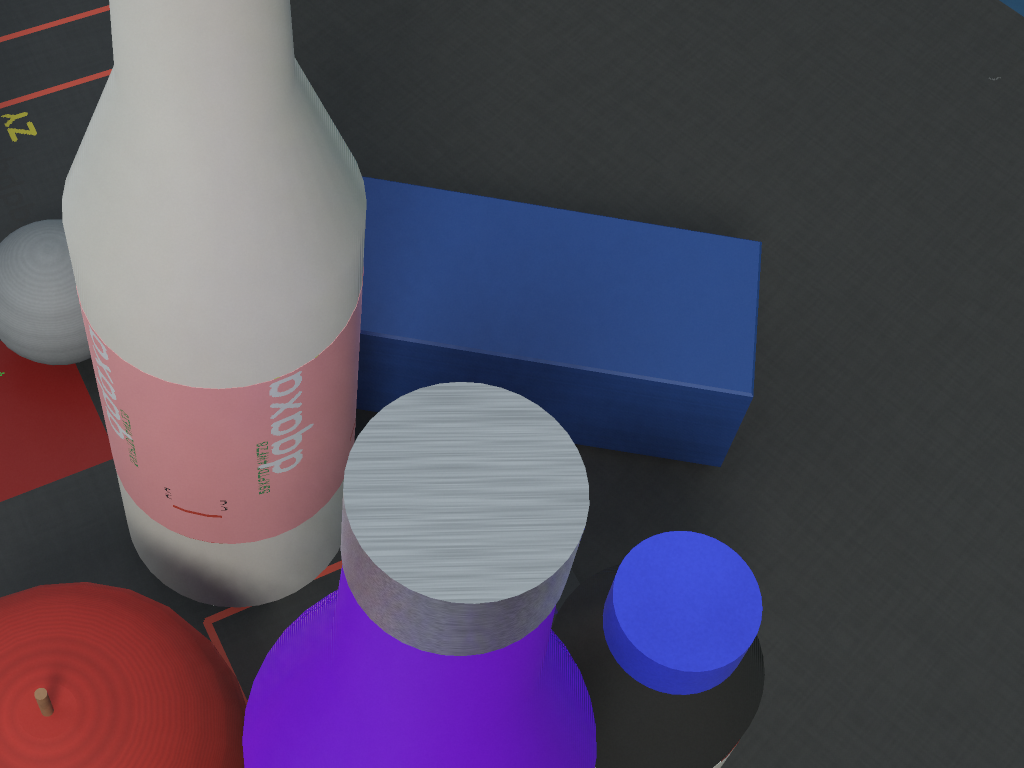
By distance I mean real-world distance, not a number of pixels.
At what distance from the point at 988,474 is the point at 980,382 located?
0.031m

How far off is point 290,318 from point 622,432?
0.521 feet

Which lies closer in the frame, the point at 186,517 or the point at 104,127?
the point at 104,127

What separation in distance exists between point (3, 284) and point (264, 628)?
0.372ft

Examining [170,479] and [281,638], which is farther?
[170,479]

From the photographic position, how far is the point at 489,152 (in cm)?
52.4

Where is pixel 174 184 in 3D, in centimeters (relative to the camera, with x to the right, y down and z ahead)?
(-6.0, -3.6, 29.7)

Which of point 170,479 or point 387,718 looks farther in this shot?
point 170,479

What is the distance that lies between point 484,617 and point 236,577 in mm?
231

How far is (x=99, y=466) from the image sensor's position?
45.2 cm

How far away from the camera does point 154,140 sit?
0.958ft

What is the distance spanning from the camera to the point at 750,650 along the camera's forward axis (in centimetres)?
34.8

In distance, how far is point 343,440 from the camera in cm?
39.3

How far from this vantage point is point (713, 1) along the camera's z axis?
1.858ft

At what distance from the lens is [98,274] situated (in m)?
0.318

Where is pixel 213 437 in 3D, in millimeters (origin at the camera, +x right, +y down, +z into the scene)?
(-64, 11, 355)

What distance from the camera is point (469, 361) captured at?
0.439 metres

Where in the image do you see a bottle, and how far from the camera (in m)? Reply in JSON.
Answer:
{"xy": [668, 652], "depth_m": 0.323}
